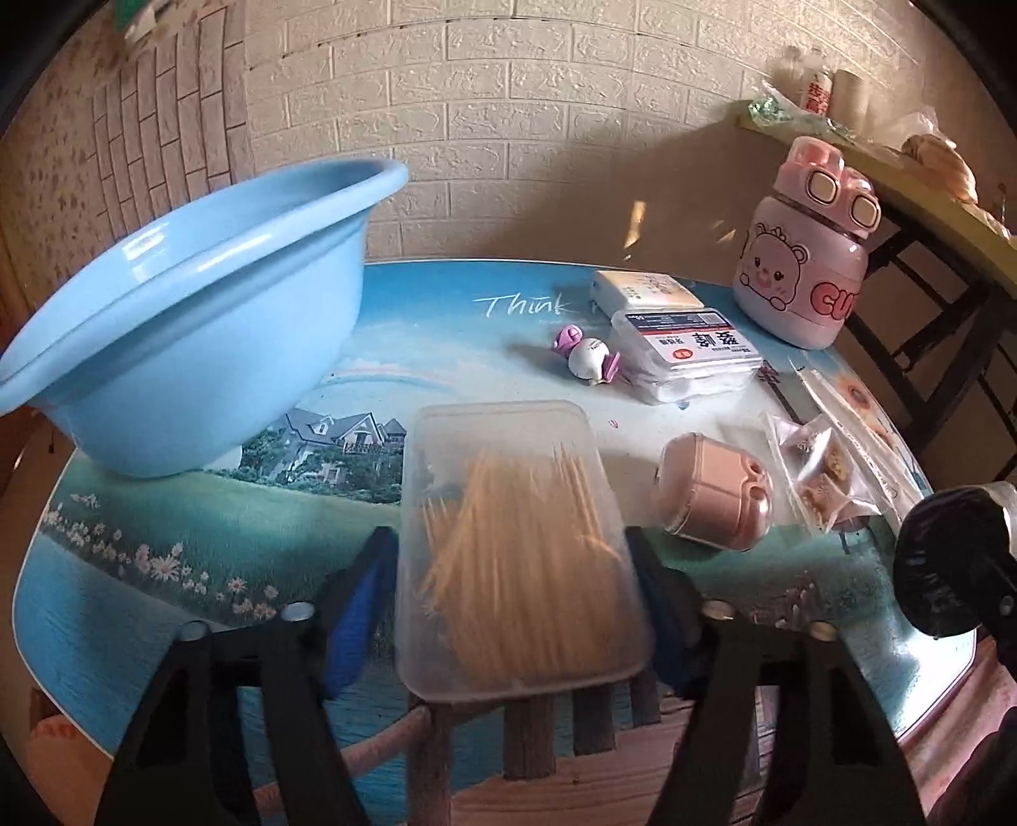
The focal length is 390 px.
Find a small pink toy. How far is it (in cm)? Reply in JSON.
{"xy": [591, 363], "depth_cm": 19.8}
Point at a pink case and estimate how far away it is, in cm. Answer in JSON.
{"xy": [715, 494], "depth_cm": 12.6}
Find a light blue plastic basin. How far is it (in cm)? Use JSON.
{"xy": [199, 328], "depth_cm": 8.5}
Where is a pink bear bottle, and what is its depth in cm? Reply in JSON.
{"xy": [803, 262], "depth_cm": 20.2}
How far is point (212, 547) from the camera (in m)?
0.118
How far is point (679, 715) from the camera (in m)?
0.088
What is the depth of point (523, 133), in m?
0.510
